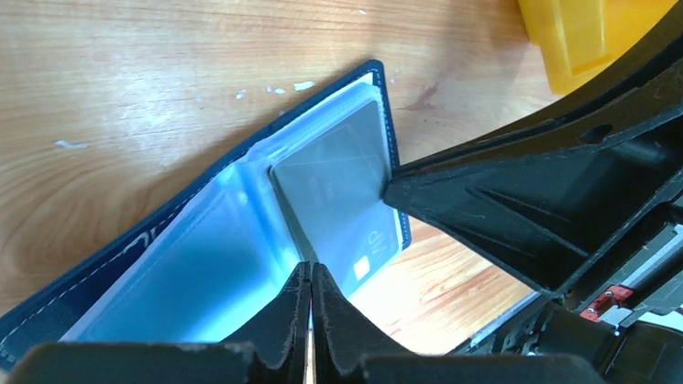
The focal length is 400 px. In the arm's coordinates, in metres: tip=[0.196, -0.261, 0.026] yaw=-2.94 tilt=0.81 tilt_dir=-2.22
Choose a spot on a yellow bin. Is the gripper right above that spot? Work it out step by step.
Yellow bin: at (583, 31)
Going straight down, the gripper lands at: (294, 259)
Error right in the image ≈ 0.148 m
Error up in the image ≈ 0.088 m
Image right, in the arm's axes = (cos(yaw), sin(yaw)) = (cos(-2.94), sin(-2.94)) = (-0.980, -0.200)
Image up, in the arm's axes = (-sin(yaw), cos(yaw)) = (0.200, -0.980)
Move = error right × image right + error up × image up = 0.148 × (-0.980, -0.200) + 0.088 × (0.200, -0.980) = (-0.127, -0.116) m
Goal = tip + move = (0.196, -0.261) + (-0.127, -0.116) = (0.069, -0.377) m
Length of the move = √((-0.127)² + (-0.116)²) = 0.172 m
Lined up (within 0.02 m)? 0.172 ≥ 0.02, so no
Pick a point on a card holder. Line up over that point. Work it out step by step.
Card holder: at (176, 283)
Going straight down, the gripper lands at: (294, 259)
Error right in the image ≈ -0.047 m
Error up in the image ≈ 0.006 m (measured in the arm's xy plane; from this camera angle, the point appears below the landing spot)
Image right, in the arm's axes = (cos(yaw), sin(yaw)) = (cos(-2.94), sin(-2.94)) = (-0.980, -0.200)
Image up, in the arm's axes = (-sin(yaw), cos(yaw)) = (0.200, -0.980)
Move = error right × image right + error up × image up = -0.047 × (-0.980, -0.200) + 0.006 × (0.200, -0.980) = (0.047, 0.004) m
Goal = tip + move = (0.196, -0.261) + (0.047, 0.004) = (0.243, -0.257) m
Length of the move = √(0.047² + 0.004²) = 0.047 m
Lined up before the move (within 0.02 m)? 0.047 ≥ 0.02, so no
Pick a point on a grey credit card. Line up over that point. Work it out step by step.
Grey credit card: at (330, 179)
Going straight down, the gripper lands at: (294, 259)
Error right in the image ≈ 0.017 m
Error up in the image ≈ 0.030 m
Image right, in the arm's axes = (cos(yaw), sin(yaw)) = (cos(-2.94), sin(-2.94)) = (-0.980, -0.200)
Image up, in the arm's axes = (-sin(yaw), cos(yaw)) = (0.200, -0.980)
Move = error right × image right + error up × image up = 0.017 × (-0.980, -0.200) + 0.030 × (0.200, -0.980) = (-0.011, -0.033) m
Goal = tip + move = (0.196, -0.261) + (-0.011, -0.033) = (0.185, -0.294) m
Length of the move = √((-0.011)² + (-0.033)²) = 0.035 m
Lined up before the move (within 0.02 m)? 0.035 ≥ 0.02, so no
